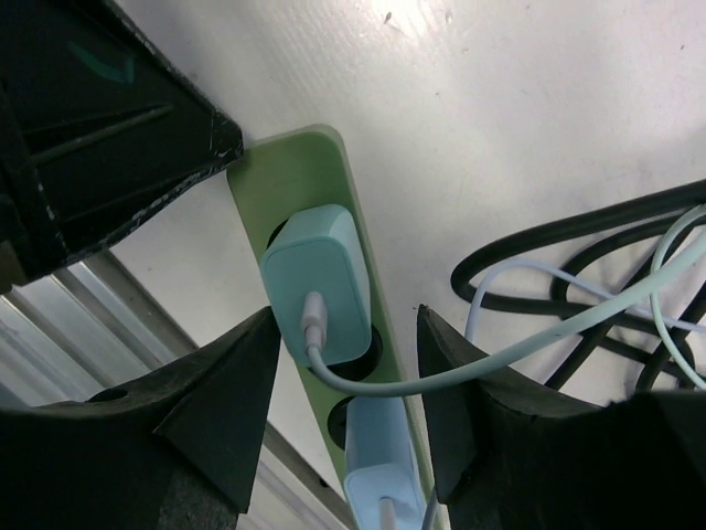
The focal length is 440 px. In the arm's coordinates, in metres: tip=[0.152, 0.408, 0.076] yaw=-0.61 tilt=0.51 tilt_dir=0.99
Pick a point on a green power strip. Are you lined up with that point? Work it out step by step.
Green power strip: pixel (295, 171)
Spot straight below the gripper: (346, 316)
Error right in the picture ≈ -0.021 m
Error up in the picture ≈ 0.044 m
Picture right, in the arm's axes = (cos(yaw), sin(yaw)) = (cos(-0.61), sin(-0.61)) = (0.820, -0.573)
Picture up, in the arm's axes = (-sin(yaw), cos(yaw)) = (0.573, 0.820)
Move = error right × picture right + error up × picture up = -0.021 × (0.820, -0.573) + 0.044 × (0.573, 0.820) = (0.008, 0.048) m
Target = tip + move = (0.152, 0.408) + (0.008, 0.048) = (0.160, 0.456) m
Distance to move = √(0.008² + 0.048²) = 0.049 m
Lined up (within 0.02 m)? 0.049 ≥ 0.02, so no
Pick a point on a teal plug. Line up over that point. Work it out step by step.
Teal plug: pixel (314, 254)
Spot straight below the gripper: (346, 316)
Error right in the picture ≈ -0.009 m
Error up in the picture ≈ 0.025 m
Picture right, in the arm's axes = (cos(yaw), sin(yaw)) = (cos(-0.61), sin(-0.61)) = (0.820, -0.573)
Picture up, in the arm's axes = (-sin(yaw), cos(yaw)) = (0.573, 0.820)
Move = error right × picture right + error up × picture up = -0.009 × (0.820, -0.573) + 0.025 × (0.573, 0.820) = (0.007, 0.026) m
Target = tip + move = (0.152, 0.408) + (0.007, 0.026) = (0.159, 0.434) m
Distance to move = √(0.007² + 0.026²) = 0.027 m
Lined up before moving (within 0.02 m)? 0.027 ≥ 0.02, so no
